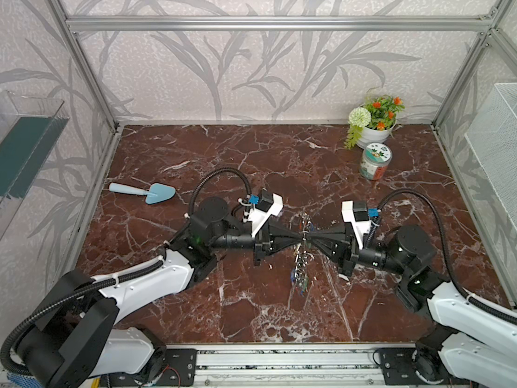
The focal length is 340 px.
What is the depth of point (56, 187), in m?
0.964
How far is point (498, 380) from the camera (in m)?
0.538
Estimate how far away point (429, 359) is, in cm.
65.1
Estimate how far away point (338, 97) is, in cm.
121.4
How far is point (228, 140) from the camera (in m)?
1.194
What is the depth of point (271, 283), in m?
0.875
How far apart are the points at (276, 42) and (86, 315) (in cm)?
86.1
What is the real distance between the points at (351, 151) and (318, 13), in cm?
45.9
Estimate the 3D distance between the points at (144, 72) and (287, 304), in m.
0.825
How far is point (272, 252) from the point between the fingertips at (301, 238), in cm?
6.7
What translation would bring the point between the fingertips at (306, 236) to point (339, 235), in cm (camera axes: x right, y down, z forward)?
6.0, -0.9, -3.2
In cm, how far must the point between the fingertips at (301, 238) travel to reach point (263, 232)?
9.1
